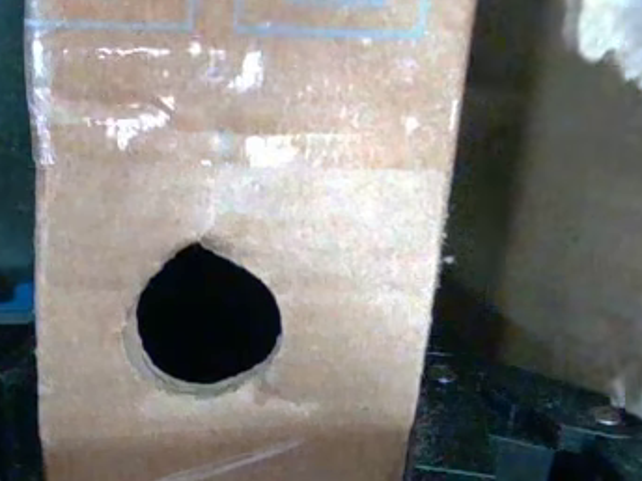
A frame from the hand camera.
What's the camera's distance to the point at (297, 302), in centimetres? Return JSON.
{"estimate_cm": 10.2}
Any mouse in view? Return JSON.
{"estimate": false}
